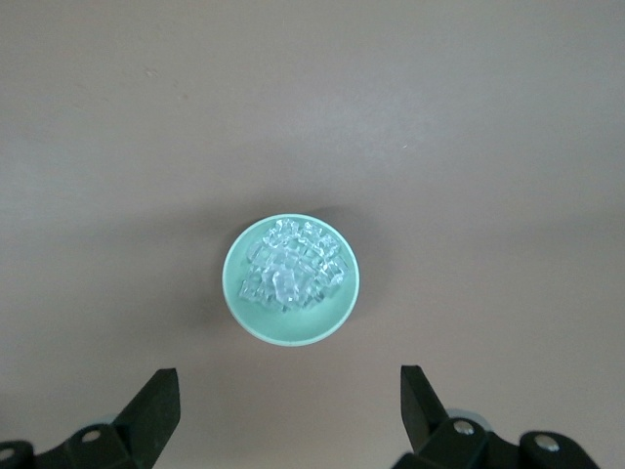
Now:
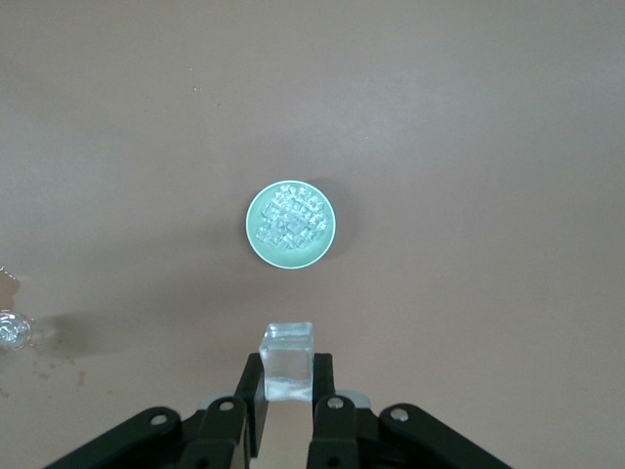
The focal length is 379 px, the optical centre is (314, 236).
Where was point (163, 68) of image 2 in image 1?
[100, 41]
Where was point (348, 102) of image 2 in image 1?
[378, 93]
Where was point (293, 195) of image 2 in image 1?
[295, 234]
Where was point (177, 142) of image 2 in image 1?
[123, 152]
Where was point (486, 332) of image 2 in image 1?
[568, 424]
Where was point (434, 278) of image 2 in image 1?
[496, 350]
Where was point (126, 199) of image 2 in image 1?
[50, 235]
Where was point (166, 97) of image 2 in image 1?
[106, 84]
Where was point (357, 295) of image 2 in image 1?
[386, 372]
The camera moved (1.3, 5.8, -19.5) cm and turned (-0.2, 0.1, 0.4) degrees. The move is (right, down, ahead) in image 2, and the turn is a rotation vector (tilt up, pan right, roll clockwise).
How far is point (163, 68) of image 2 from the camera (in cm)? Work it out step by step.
Match in image 1: (100, 41)
Lens distortion: small
Corrected for the turn = (100, 41) rotated by (0.2, -0.1, -0.4) degrees = (97, 41)
Parallax in x = 97 - 163 = -66 px
Pixels from centre = 97 - 314 = -217 px
Depth = (focal length · move right - pixels from centre · move ahead) / parallax = (379 · 1.3 - (-217) · (-19.5)) / (-66) = (492.7 - 4231.5) / (-66) = -3738.8 / (-66) = 56.6 cm
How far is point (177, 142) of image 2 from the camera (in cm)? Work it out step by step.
Match in image 1: (123, 152)
Lens distortion: small
Corrected for the turn = (123, 152) rotated by (0.2, -0.1, -0.4) degrees = (121, 152)
Parallax in x = 121 - 177 = -56 px
Pixels from centre = 121 - 314 = -193 px
Depth = (focal length · move right - pixels from centre · move ahead) / parallax = (379 · 1.3 - (-193) · (-19.5)) / (-56) = (492.7 - 3763.5) / (-56) = -3270.8 / (-56) = 58.4 cm
